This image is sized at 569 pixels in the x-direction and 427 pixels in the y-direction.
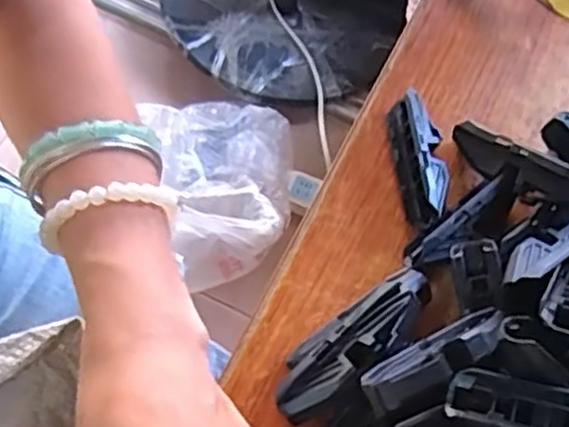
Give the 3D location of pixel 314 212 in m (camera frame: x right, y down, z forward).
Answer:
(0.015, -0.001, 0.358)

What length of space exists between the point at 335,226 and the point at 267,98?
2.285ft

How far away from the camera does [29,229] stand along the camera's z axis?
0.471m

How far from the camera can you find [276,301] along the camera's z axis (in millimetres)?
333

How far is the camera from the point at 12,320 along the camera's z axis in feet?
1.440

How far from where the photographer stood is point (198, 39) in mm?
1055

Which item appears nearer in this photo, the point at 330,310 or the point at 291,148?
the point at 330,310

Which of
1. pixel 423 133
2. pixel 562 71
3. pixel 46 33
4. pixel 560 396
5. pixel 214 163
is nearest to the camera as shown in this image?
pixel 560 396

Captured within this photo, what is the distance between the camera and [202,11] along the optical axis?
3.521ft

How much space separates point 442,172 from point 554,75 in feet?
0.351

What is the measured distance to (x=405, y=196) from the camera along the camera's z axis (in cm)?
36.2

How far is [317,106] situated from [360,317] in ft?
2.436

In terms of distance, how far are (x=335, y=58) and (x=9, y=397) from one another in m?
0.756

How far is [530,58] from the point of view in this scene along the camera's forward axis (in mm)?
416

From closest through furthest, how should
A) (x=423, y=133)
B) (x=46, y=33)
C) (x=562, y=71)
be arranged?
(x=46, y=33) → (x=423, y=133) → (x=562, y=71)

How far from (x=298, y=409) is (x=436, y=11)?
248mm

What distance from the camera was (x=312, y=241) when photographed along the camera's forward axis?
349 mm

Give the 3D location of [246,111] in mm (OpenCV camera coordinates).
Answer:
(-51, -138, 994)

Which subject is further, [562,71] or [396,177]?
[562,71]

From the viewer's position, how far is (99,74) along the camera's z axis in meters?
0.325

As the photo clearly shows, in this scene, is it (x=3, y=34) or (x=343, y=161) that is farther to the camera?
(x=343, y=161)

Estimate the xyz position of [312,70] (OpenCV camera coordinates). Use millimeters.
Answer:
(41, -206, 1051)

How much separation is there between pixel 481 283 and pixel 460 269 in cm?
1.1
